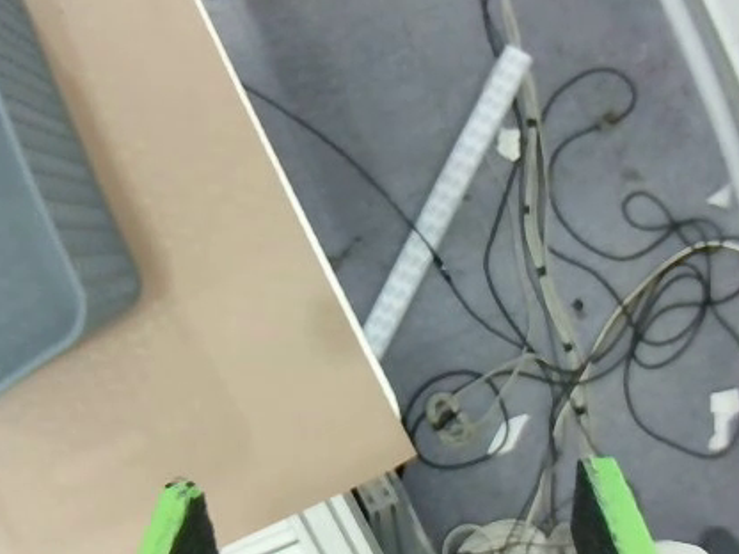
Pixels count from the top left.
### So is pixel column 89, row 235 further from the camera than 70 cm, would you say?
no

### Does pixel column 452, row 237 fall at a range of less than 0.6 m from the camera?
no

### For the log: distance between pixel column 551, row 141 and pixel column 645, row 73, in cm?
29.8 cm

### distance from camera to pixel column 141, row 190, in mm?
426 mm

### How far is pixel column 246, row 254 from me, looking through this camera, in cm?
43.0 cm

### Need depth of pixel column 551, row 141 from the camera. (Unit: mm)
1351 mm

